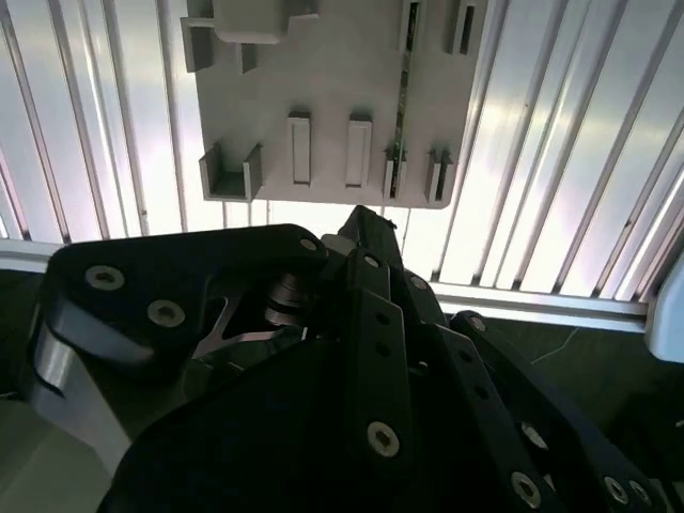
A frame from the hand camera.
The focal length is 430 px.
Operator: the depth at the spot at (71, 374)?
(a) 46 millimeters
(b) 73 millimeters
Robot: b
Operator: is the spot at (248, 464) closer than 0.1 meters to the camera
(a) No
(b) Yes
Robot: b
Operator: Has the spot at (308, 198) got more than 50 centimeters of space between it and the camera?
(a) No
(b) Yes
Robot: a
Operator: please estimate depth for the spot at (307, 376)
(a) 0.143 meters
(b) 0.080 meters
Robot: b
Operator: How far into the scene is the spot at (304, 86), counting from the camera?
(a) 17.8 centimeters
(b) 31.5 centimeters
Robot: b
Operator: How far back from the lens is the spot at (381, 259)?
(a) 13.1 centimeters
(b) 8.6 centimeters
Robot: a
